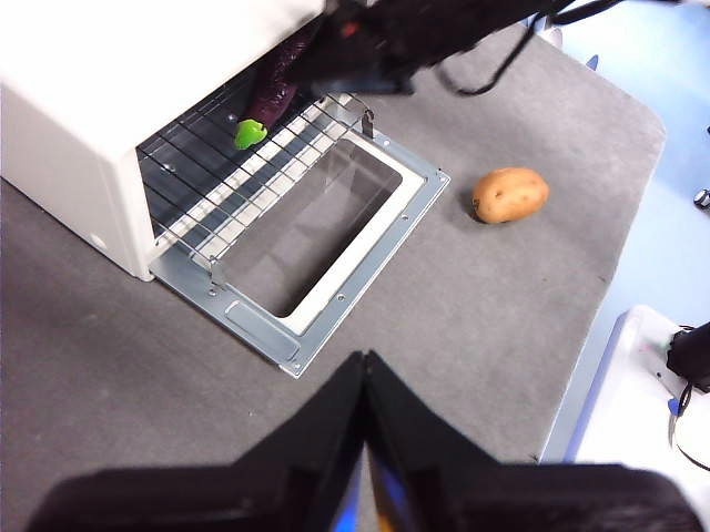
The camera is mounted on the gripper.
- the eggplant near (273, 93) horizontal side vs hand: left
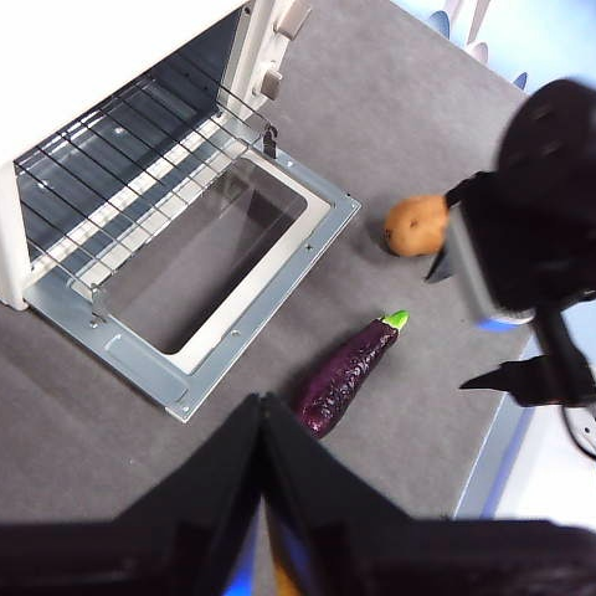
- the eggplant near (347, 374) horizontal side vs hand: right
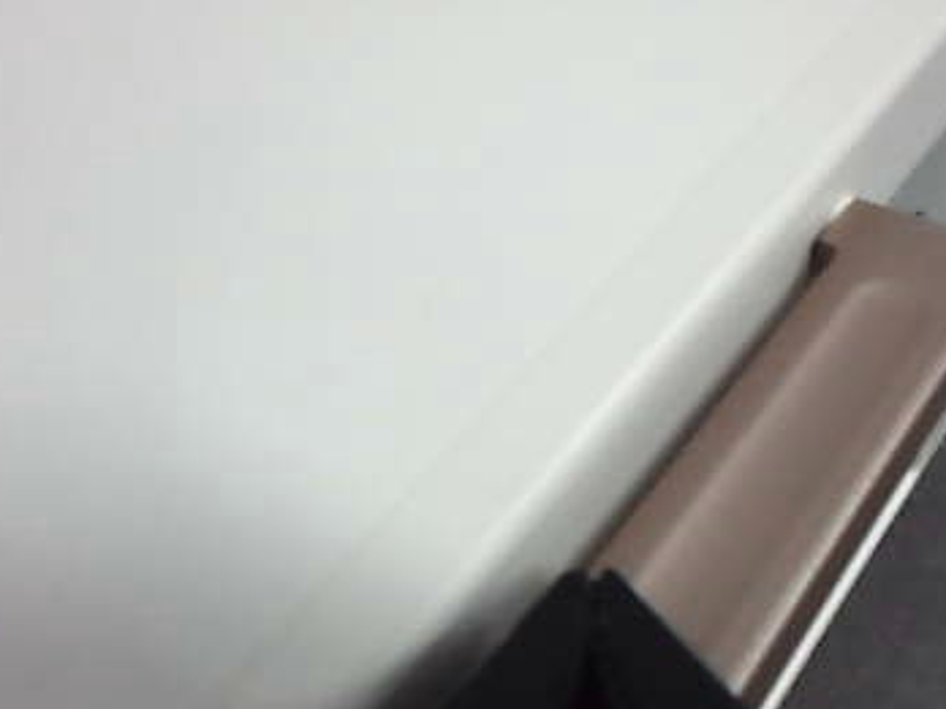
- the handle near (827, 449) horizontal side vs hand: right
